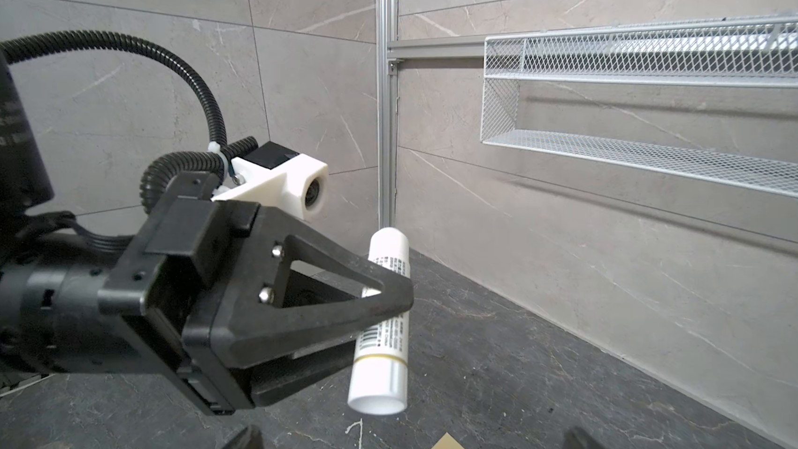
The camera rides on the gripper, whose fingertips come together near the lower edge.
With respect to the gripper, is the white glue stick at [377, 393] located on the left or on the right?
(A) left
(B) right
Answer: A
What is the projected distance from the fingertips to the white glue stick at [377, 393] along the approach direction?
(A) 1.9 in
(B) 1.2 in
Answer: B
